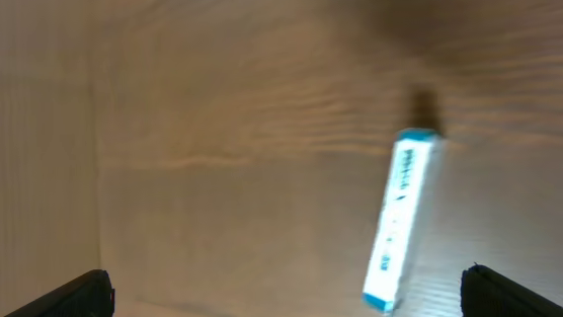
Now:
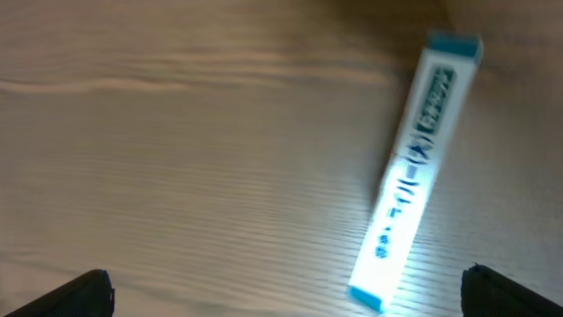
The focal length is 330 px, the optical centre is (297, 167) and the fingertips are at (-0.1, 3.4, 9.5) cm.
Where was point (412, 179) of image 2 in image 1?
[398, 219]
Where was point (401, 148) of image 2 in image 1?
[387, 199]
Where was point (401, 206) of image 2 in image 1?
[393, 236]
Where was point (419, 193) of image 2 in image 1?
[403, 227]
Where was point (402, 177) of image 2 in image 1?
[391, 217]
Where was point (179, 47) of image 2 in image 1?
[247, 133]
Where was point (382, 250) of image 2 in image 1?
[384, 265]
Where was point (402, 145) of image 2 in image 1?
[388, 197]
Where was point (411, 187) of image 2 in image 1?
[398, 224]
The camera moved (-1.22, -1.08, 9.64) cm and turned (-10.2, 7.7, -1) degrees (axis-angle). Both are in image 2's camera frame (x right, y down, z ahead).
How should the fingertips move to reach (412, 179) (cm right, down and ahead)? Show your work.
In image 1: (398, 219)
Lens distortion: small
With the camera's turn undone = (398, 219) rotated by (10.2, -7.7, 1) degrees = (350, 160)
Parallax in x = 350 - 412 = -62 px
Pixels from centre = 350 - 297 = 53 px
Depth = (focal length · move right - pixels from centre · move ahead) / parallax = (330 · (-1.22) - 53 · 9.64) / (-62) = (-402.6 - 510.92) / (-62) = -913.52 / (-62) = 14.7 cm
Right of the camera = (x - centre x) · depth / focal length = (412 - 297) · 14.7 / 330 = 5.1 cm
Down from the camera = (y - centre y) · depth / focal length = (179 - 167) · 14.7 / 330 = 0.5 cm
Offset = (right, down, depth) - fingertips = (5.1, 0.5, 14.7) - (-0.1, 3.4, 9.5) = (5.2, -2.9, 5.2) cm
Between the fingers? no
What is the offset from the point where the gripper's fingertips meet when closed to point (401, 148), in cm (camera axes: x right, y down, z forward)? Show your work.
In image 1: (387, 199)
Lens distortion: small
With the camera's turn undone = (387, 199) rotated by (10.2, -7.7, 1) degrees = (341, 141)
Parallax in x = 341 - 401 = -60 px
Pixels from centre = 341 - 297 = 44 px
Depth = (focal length · move right - pixels from centre · move ahead) / parallax = (330 · (-1.22) - 44 · 9.64) / (-60) = (-402.6 - 424.16) / (-60) = -826.76 / (-60) = 13.8 cm
Right of the camera = (x - centre x) · depth / focal length = (401 - 297) · 13.8 / 330 = 4.3 cm
Down from the camera = (y - centre y) · depth / focal length = (148 - 167) · 13.8 / 330 = -0.8 cm
Offset = (right, down, depth) - fingertips = (4.3, -0.8, 13.8) - (-0.1, 3.4, 9.5) = (4.4, -4.2, 4.3) cm
Between the fingers? no
